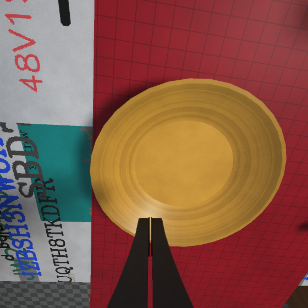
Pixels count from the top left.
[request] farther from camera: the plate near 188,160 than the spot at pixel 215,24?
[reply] yep
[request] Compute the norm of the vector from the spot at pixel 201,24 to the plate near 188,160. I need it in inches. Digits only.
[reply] 4.1
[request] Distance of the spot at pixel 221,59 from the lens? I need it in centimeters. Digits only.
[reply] 15.3
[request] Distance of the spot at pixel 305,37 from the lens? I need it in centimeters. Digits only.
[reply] 14.8
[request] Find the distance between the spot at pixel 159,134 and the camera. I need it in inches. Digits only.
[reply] 6.9
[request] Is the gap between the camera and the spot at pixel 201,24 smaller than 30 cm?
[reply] yep
